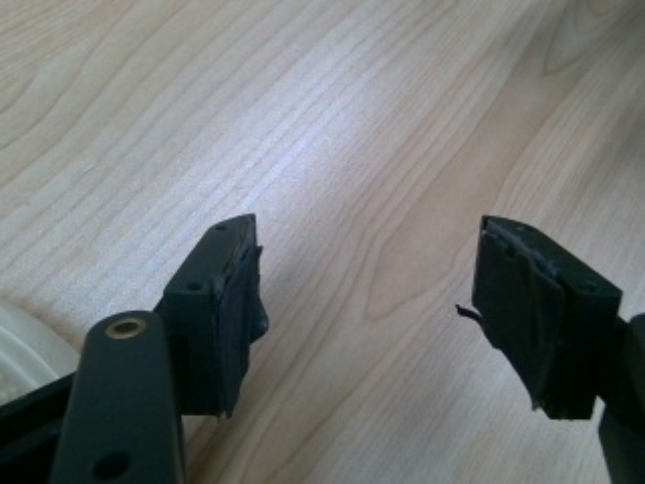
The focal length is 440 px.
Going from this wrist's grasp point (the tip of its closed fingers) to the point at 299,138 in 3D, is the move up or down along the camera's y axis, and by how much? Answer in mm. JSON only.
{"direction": "up", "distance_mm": 37}

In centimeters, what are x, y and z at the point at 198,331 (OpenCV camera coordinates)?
(-2.0, 1.5, 7.2)

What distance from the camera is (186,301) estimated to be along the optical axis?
71 mm

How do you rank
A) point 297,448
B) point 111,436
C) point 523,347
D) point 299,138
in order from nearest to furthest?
point 111,436 < point 523,347 < point 297,448 < point 299,138

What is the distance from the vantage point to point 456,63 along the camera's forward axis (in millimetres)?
170

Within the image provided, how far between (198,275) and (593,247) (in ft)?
0.48

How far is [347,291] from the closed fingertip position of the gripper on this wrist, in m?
0.03

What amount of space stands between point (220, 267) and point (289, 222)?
6.2 cm

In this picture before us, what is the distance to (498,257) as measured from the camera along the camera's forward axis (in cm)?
9.3

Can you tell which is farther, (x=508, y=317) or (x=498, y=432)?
(x=498, y=432)

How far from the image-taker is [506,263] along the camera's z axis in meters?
0.09

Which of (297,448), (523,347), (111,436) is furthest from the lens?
(297,448)

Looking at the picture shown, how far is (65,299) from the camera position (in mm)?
122

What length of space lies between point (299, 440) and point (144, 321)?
71 mm

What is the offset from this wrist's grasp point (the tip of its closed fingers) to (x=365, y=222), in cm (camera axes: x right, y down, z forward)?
(0.4, -0.8, 3.3)

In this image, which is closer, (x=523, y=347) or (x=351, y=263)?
(x=523, y=347)

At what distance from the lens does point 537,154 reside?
0.17 meters

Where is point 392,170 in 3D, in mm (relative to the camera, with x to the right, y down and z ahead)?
(24, -25, 152)

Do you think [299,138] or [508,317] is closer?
[508,317]

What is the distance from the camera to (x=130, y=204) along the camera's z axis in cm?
13.2

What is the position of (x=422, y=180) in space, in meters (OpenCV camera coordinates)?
(0.035, -0.021, 0.153)

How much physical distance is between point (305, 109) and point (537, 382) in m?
0.11

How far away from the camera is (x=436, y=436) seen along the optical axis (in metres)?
0.13

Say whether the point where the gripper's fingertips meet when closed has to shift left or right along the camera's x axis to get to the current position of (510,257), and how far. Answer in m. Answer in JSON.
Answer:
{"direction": "right", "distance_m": 0.028}

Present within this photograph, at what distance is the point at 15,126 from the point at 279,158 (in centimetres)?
8.1

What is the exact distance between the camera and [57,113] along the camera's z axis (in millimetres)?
136
